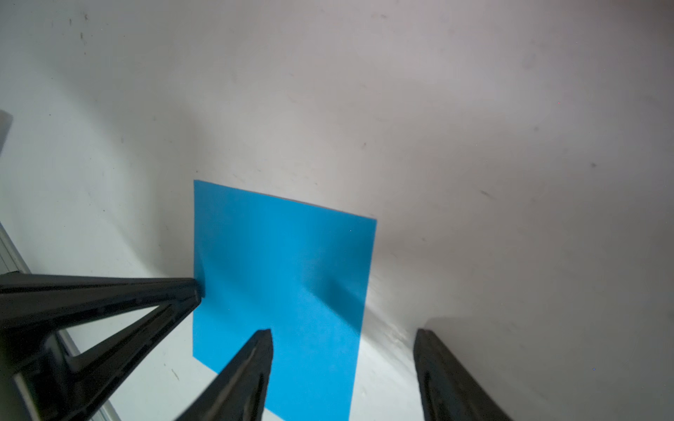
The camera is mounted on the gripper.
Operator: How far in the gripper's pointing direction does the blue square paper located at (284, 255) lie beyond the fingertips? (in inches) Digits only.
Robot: 1.4
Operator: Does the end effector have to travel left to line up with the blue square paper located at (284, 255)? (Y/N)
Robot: Y
